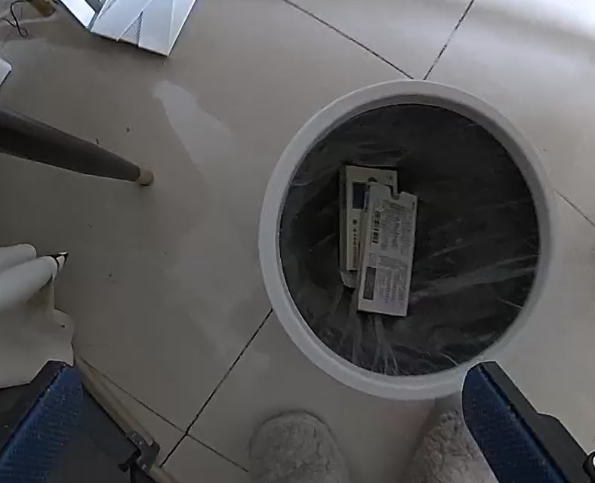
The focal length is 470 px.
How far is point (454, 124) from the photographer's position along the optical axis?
0.394 m

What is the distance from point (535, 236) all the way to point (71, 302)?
0.604m

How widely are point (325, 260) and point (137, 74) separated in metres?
0.382

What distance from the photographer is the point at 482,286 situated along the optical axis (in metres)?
0.444

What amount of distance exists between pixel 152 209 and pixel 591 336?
27.51 inches

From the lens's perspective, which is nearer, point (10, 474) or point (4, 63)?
point (10, 474)

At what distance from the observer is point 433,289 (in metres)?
0.508

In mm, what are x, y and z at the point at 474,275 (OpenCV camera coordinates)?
(184, 36, 460)

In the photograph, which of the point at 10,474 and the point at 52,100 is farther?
the point at 52,100

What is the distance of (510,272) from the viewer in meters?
0.412

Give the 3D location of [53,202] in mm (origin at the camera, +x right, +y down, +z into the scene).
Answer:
(-360, -57, 622)

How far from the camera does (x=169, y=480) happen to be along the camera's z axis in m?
0.602

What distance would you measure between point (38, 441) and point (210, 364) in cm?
56.0

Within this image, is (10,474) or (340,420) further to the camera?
(340,420)

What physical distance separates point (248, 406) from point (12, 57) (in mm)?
663

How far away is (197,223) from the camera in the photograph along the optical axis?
2.052 feet

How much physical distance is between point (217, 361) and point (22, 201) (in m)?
0.383

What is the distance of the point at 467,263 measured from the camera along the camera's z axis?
47.6 centimetres

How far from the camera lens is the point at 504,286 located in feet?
1.362

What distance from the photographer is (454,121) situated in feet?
1.275

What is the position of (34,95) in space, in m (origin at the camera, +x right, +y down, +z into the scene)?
(-0.406, -0.228, 0.618)
